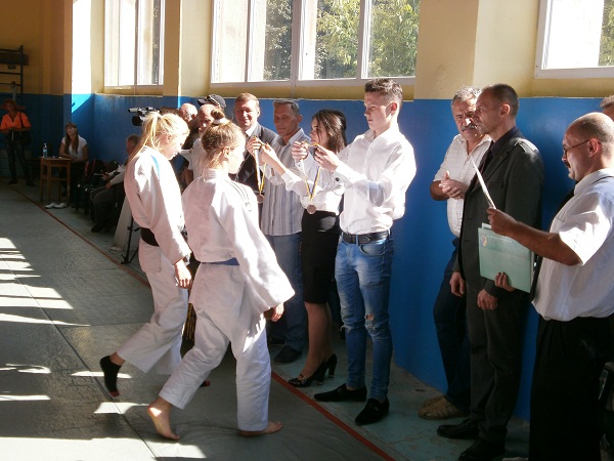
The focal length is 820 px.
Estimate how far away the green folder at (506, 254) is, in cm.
333.0
